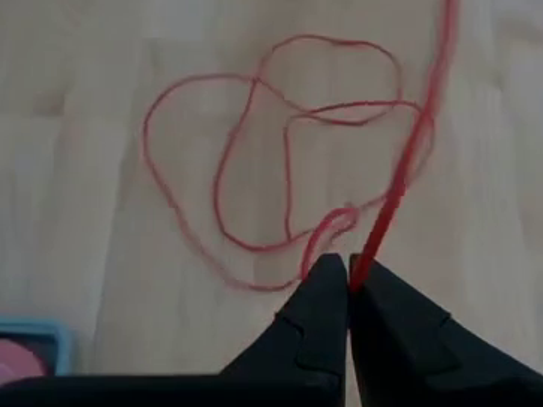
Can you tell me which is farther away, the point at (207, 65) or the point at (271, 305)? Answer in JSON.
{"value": "point at (207, 65)"}
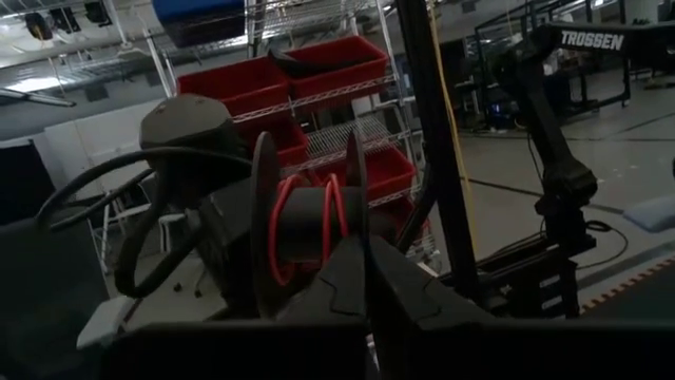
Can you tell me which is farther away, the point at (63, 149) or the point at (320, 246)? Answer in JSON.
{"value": "point at (63, 149)"}
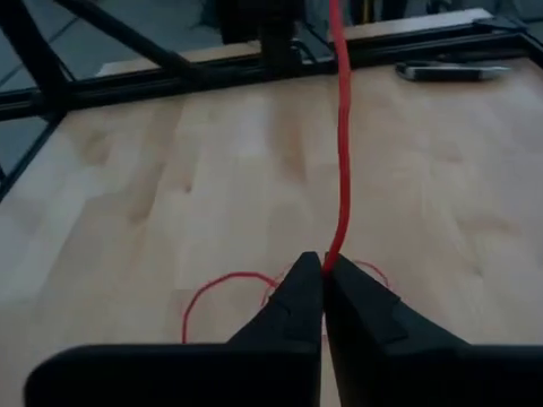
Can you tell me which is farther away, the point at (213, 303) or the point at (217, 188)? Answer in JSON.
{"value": "point at (217, 188)"}
